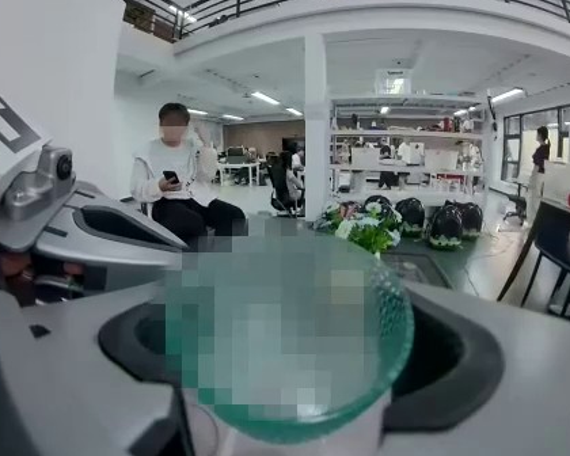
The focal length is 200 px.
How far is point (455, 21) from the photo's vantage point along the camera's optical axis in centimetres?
107.0

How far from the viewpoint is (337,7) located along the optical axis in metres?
1.416

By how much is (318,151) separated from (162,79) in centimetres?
332.4

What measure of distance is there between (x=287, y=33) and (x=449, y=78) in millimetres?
3474

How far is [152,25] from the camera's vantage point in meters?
1.993

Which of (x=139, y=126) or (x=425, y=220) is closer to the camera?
(x=425, y=220)

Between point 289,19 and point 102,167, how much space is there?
8.453 ft

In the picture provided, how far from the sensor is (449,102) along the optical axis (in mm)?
1655

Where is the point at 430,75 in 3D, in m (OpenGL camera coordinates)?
(2.907, 2.840, -2.741)

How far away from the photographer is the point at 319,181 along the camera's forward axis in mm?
2377

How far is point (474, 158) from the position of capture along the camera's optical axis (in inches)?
68.08

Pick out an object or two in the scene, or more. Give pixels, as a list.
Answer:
- pale green cup [291,349]

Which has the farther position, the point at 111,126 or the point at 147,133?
the point at 147,133

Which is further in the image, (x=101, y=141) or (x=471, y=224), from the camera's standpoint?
(x=471, y=224)

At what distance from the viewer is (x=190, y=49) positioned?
7.495ft

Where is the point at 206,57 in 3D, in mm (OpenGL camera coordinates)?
(-1208, 2456, -2264)

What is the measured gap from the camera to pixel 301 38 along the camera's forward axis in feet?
5.927

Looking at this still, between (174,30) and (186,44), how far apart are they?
656 millimetres
